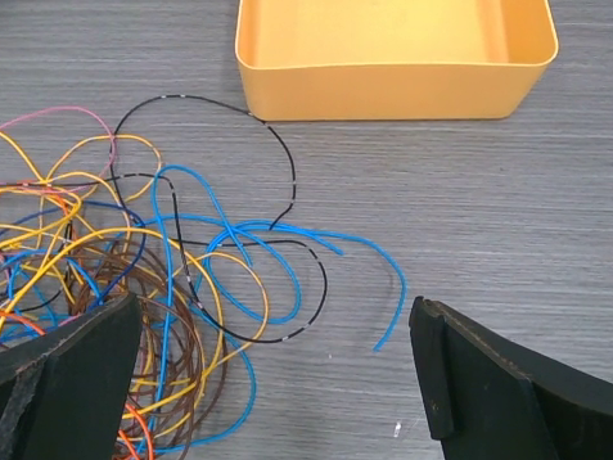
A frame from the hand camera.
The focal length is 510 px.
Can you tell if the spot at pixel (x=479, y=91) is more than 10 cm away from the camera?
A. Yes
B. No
A.
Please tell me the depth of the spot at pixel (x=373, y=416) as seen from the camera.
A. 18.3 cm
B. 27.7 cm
B.
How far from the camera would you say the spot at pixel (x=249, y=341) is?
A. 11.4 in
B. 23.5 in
A.
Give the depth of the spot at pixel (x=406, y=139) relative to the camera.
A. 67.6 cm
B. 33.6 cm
B.
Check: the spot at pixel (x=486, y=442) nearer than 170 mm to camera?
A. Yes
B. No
A.
